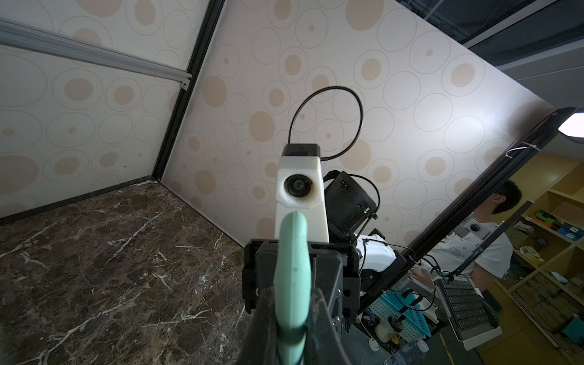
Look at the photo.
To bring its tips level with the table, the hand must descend 0.534 meters.
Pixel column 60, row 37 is 0.430 meters above the table.
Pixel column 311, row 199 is 0.550 meters above the table.
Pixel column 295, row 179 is 0.556 meters above the table.
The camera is 0.608 meters above the table.
